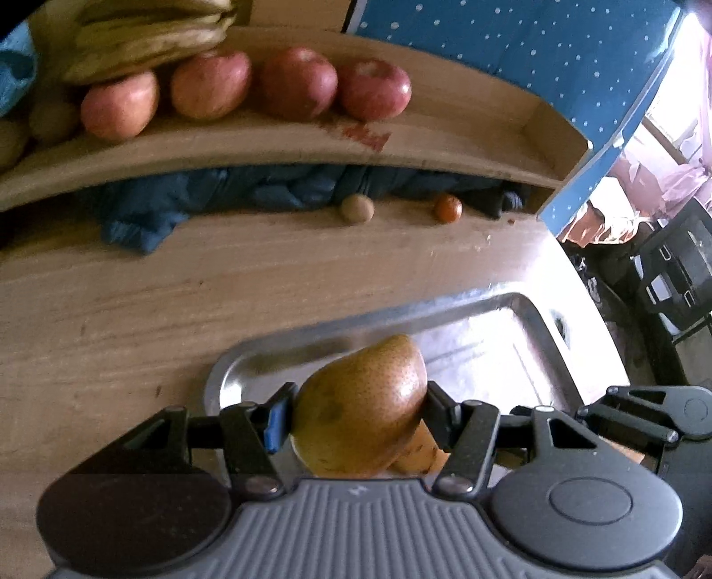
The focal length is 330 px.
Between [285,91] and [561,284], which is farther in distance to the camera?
[561,284]

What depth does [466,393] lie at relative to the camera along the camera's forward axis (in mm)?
237

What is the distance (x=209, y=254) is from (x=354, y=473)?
19.7 cm

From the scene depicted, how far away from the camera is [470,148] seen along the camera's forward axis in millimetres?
302

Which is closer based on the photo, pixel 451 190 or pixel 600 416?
pixel 600 416

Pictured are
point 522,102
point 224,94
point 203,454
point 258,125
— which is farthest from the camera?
point 522,102

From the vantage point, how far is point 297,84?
0.205m

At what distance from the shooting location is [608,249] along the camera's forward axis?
1567 mm

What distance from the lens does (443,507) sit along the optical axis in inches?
2.11

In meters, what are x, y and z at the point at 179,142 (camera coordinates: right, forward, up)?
(-0.133, 0.195, 0.122)

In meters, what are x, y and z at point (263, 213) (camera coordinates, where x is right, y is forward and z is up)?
(-0.082, 0.268, 0.081)

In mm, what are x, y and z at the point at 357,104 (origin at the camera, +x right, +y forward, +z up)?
(-1, 241, 171)

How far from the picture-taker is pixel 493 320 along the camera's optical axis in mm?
279

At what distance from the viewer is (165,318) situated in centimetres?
20.0

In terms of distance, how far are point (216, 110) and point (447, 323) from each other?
248 mm

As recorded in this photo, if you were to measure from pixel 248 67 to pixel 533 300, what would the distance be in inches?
12.80

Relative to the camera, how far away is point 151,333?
0.191 metres

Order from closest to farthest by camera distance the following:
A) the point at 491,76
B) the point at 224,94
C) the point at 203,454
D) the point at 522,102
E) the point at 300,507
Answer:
the point at 300,507 → the point at 203,454 → the point at 224,94 → the point at 491,76 → the point at 522,102

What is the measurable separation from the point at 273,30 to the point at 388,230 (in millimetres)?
217

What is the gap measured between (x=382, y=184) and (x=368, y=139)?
0.046 m

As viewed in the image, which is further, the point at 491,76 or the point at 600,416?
the point at 491,76

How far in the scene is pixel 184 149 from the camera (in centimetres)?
19.4

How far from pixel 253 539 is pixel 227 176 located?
24.0 cm
